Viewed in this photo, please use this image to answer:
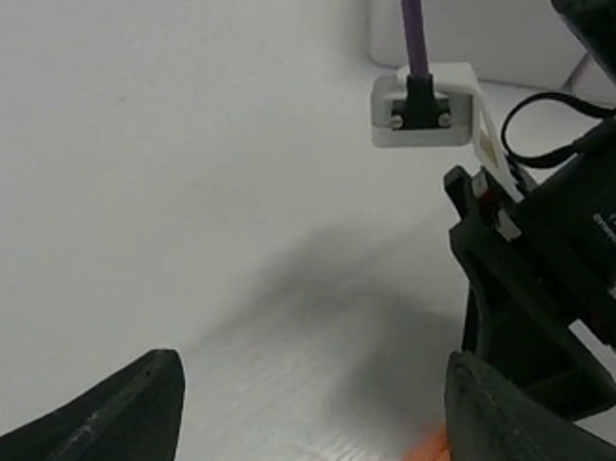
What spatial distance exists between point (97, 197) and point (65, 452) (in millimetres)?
341

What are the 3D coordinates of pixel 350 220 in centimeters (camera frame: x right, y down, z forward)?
(2.5, -0.6, 43.6)

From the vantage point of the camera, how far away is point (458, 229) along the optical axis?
29.4 centimetres

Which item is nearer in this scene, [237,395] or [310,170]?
[237,395]

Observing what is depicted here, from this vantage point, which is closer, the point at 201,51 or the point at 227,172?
the point at 227,172

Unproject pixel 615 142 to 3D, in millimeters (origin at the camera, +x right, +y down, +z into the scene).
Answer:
(119, -34, 283)

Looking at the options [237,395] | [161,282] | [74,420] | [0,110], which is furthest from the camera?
[0,110]

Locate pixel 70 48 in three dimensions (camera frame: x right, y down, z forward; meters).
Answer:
(-0.146, -0.112, 0.471)

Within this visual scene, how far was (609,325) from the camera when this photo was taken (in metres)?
0.294

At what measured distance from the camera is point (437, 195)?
45.6cm

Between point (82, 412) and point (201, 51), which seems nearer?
point (82, 412)

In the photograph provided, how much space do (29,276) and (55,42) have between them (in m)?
0.164

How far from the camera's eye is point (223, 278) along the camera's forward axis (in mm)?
404

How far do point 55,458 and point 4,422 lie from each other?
0.940ft

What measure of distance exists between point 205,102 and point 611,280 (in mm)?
270

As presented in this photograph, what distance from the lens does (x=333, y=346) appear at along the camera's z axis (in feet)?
1.288

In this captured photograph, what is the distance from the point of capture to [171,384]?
14.3 centimetres

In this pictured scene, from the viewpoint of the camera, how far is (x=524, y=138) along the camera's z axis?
0.493 m

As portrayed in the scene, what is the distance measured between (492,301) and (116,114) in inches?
10.21

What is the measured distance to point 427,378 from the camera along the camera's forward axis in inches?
15.38

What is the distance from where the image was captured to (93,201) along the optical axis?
0.416 metres

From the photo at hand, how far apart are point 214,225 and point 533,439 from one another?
0.339 meters

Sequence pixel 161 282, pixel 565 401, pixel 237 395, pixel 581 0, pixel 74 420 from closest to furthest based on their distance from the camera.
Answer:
pixel 74 420 → pixel 581 0 → pixel 565 401 → pixel 237 395 → pixel 161 282
